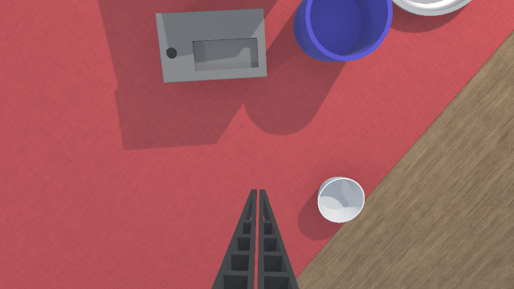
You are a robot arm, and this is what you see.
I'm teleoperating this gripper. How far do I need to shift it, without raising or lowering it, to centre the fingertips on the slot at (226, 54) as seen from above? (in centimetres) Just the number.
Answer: 7.0
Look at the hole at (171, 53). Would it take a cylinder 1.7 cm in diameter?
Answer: no
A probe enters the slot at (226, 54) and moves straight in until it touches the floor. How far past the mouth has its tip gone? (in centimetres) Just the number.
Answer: 0.7
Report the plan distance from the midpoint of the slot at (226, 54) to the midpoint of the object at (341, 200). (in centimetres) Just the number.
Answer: 20.6
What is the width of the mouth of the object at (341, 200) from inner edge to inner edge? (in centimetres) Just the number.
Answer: 5.3
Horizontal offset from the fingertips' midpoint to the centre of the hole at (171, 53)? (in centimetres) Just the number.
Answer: 9.5
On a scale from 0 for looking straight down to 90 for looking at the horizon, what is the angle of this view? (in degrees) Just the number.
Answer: 14
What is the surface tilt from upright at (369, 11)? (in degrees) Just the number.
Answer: 1
